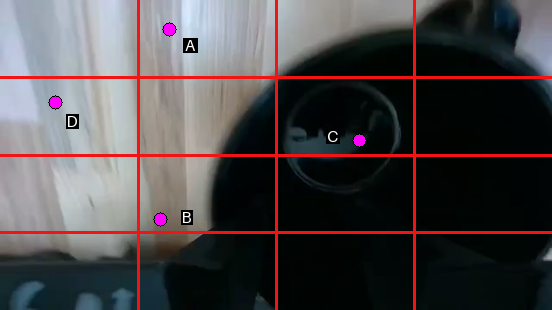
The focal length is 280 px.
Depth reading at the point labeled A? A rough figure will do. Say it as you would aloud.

Fifteen centimetres

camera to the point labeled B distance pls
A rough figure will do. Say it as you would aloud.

Nineteen centimetres

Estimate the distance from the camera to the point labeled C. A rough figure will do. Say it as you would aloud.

Fifteen centimetres

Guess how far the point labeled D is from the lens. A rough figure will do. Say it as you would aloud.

Sixteen centimetres

